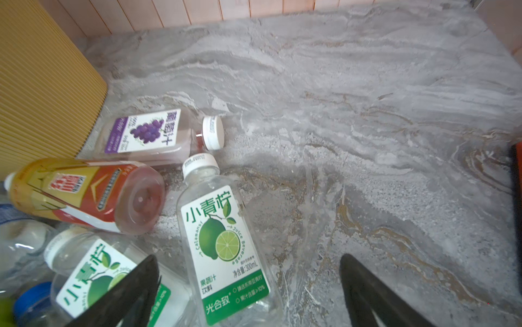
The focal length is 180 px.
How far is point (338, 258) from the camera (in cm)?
17.9
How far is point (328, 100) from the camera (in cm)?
26.1
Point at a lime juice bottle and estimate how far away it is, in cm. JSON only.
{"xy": [236, 293], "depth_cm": 14.3}
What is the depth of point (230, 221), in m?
0.168
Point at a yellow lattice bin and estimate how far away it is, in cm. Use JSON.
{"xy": [53, 89], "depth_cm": 24.5}
